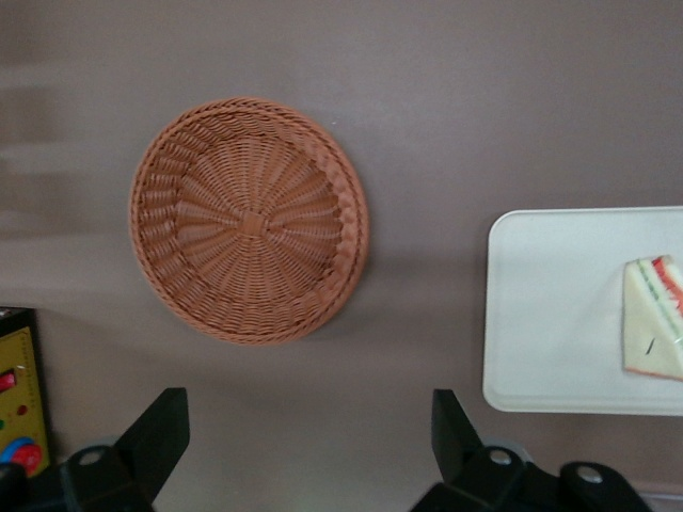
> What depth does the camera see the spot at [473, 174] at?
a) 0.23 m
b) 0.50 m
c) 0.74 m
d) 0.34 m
b
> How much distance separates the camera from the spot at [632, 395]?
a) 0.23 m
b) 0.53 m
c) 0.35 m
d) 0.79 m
b
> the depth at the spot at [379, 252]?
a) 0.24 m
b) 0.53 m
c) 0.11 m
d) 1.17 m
b
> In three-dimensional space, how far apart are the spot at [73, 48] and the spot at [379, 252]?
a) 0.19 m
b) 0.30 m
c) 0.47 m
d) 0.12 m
c
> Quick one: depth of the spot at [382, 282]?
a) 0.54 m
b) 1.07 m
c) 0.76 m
a
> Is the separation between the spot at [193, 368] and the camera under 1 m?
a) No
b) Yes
b
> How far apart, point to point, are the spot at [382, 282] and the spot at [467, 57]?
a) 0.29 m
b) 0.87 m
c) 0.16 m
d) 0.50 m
a
